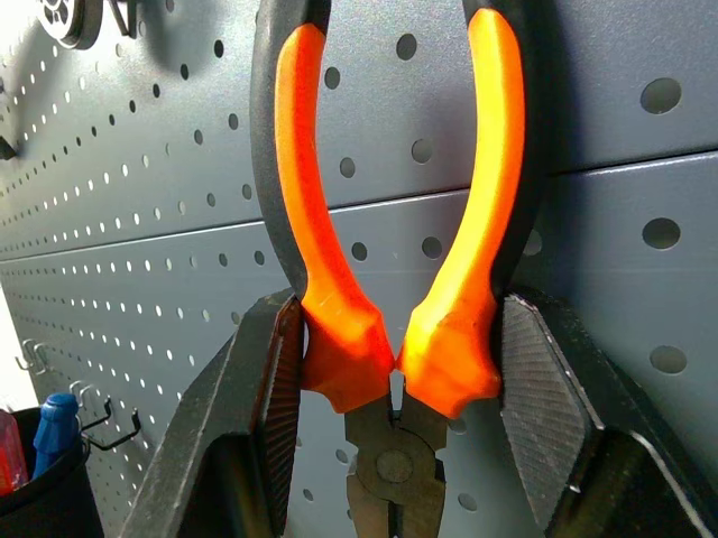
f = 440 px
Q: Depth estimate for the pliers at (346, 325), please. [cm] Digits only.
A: 8.2
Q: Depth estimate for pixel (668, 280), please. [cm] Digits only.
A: 8.2
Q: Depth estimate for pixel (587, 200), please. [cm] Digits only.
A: 8.5
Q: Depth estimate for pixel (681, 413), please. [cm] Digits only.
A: 8.5
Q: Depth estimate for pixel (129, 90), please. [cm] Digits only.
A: 19.5
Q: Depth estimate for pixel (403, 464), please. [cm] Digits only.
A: 9.2
